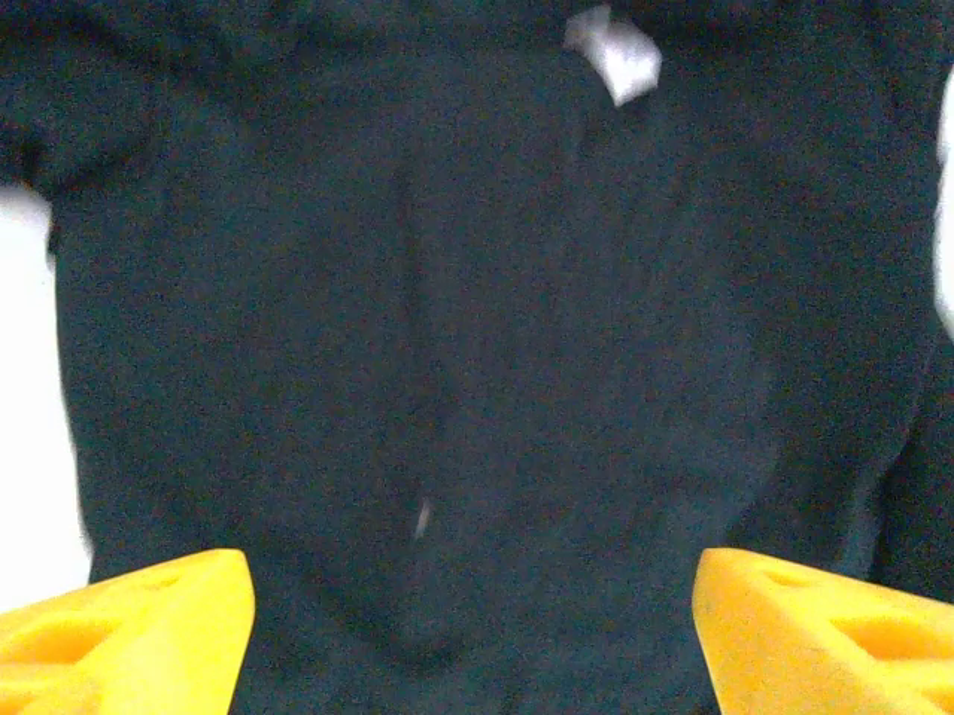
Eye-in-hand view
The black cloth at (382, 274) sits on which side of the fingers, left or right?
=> Left
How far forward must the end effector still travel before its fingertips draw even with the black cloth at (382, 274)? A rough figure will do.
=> Around 7 in
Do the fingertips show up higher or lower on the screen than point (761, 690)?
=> Higher
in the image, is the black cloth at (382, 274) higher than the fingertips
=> Yes
